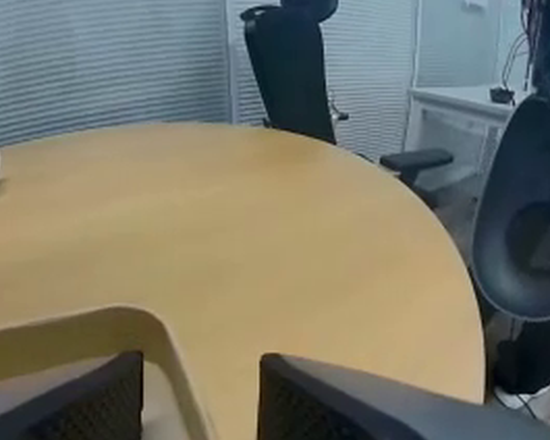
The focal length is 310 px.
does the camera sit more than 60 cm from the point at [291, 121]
yes
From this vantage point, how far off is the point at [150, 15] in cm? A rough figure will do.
81 cm
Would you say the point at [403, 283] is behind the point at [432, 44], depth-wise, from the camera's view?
no
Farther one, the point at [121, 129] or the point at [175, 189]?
the point at [121, 129]
